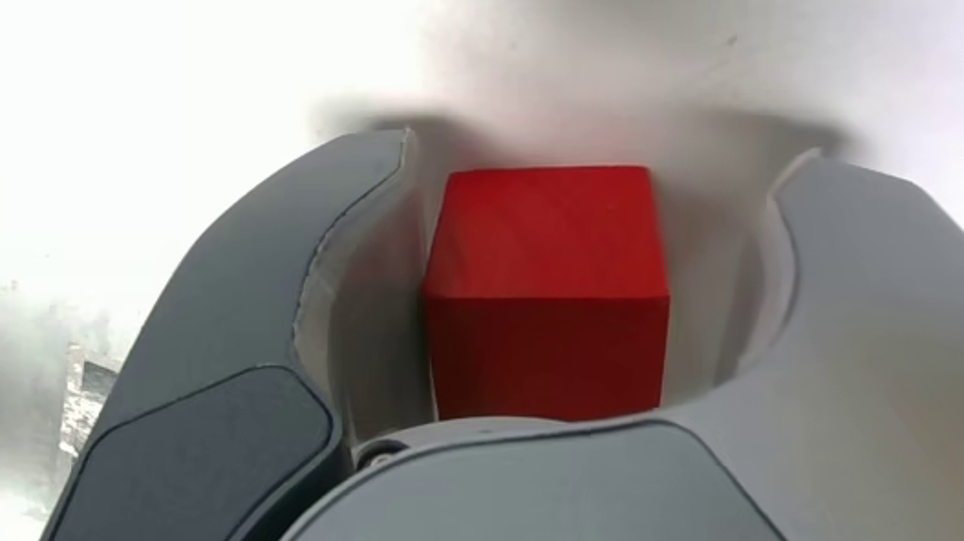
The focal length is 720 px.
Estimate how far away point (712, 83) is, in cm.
12.8
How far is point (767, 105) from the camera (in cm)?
12.8
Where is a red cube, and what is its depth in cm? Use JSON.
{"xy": [547, 286], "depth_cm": 11.2}
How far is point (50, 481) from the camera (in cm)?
25.4
